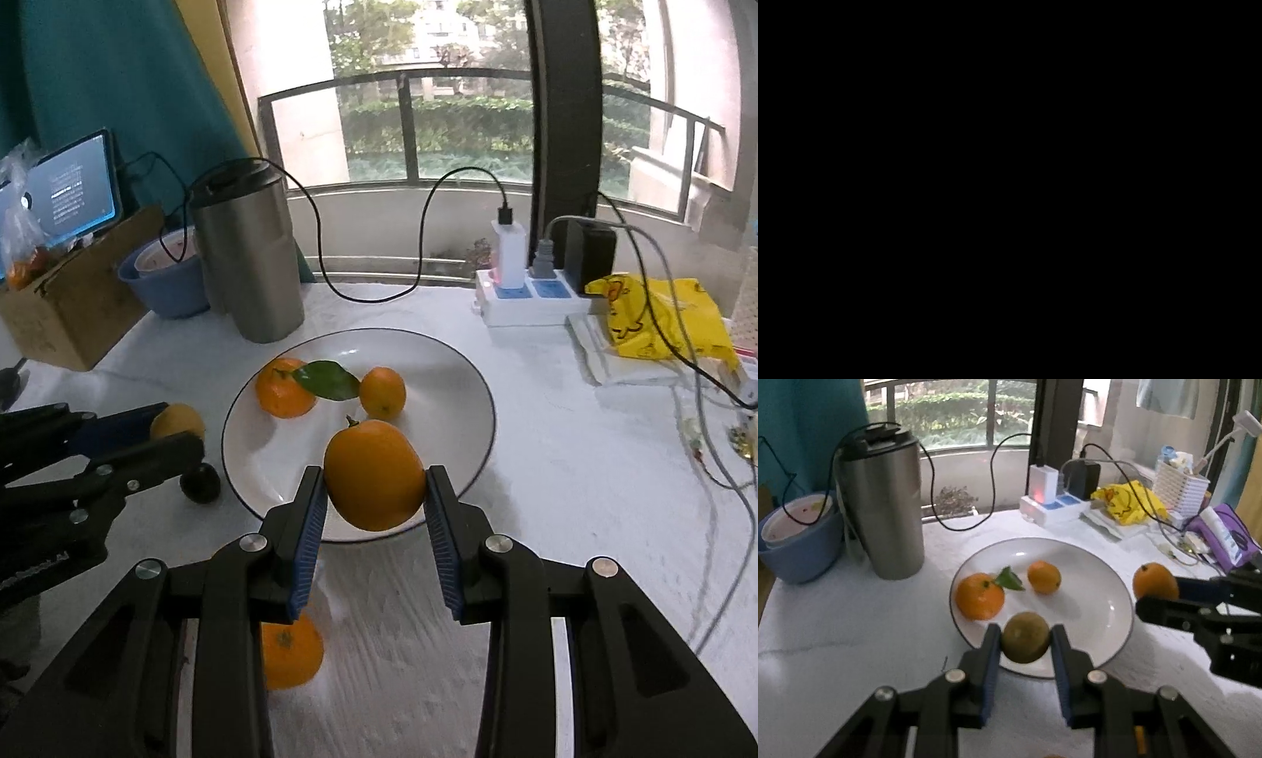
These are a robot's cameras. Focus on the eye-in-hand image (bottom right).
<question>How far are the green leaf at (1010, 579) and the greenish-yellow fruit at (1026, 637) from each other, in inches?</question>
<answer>Looks like 4.4 inches.</answer>
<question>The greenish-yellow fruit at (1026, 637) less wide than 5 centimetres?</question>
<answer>Yep</answer>
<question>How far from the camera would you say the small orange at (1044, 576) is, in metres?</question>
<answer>0.235 metres.</answer>
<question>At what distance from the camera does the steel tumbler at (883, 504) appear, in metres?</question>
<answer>It's roughly 0.191 metres from the lens.</answer>
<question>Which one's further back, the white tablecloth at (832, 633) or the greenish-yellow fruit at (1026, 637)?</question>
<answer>The white tablecloth is further away.</answer>
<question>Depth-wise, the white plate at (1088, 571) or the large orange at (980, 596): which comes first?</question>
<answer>Should be the large orange.</answer>
